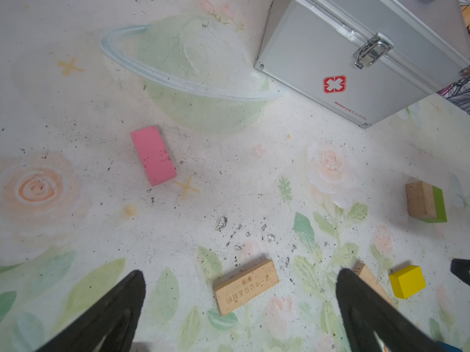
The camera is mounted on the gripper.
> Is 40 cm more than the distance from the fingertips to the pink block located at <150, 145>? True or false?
True
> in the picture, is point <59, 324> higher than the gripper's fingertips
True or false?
False.
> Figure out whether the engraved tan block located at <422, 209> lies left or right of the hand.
To reach the engraved tan block located at <422, 209>, the hand has to go right.
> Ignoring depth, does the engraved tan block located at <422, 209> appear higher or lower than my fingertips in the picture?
In the picture, the engraved tan block located at <422, 209> appears higher than the fingertips.
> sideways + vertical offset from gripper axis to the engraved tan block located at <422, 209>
The alignment correction needed for the engraved tan block located at <422, 209> in the gripper's frame is 33.0 cm right and 13.3 cm down.
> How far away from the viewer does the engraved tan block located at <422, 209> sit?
The estimated depth of the engraved tan block located at <422, 209> from the camera is 35.8 cm.
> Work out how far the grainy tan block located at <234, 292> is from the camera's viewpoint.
Judging by eye, the grainy tan block located at <234, 292> is 21.6 cm from the camera.
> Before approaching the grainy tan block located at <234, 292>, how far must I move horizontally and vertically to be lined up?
In the wrist camera view, aligning the jaws with the grainy tan block located at <234, 292> takes a move of 0.7 cm left and 12.1 cm down.
